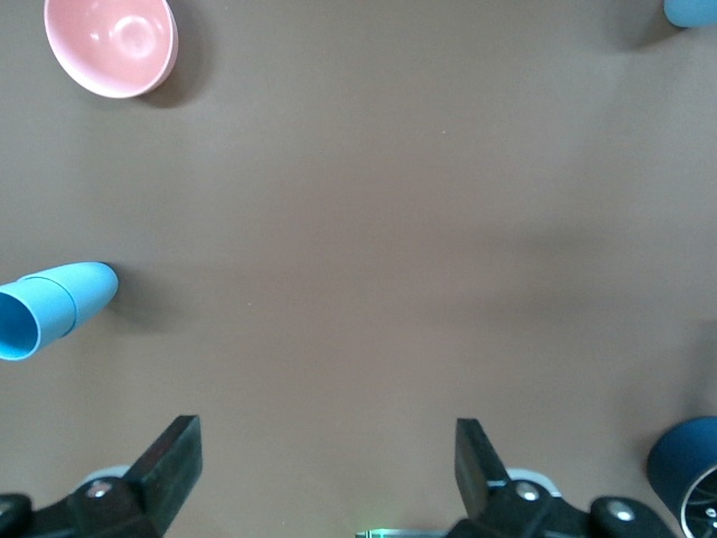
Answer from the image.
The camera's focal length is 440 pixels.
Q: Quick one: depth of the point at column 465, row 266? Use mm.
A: around 570 mm
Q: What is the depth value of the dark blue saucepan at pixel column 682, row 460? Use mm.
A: around 576 mm
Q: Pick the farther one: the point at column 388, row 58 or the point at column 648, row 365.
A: the point at column 648, row 365
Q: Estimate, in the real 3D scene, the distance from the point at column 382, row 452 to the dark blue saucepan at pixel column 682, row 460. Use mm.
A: around 407 mm
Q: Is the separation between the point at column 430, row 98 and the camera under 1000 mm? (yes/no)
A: yes
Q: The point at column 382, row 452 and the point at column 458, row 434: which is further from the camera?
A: the point at column 382, row 452
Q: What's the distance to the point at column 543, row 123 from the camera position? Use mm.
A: around 519 mm
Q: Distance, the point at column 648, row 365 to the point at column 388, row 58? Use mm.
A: around 540 mm
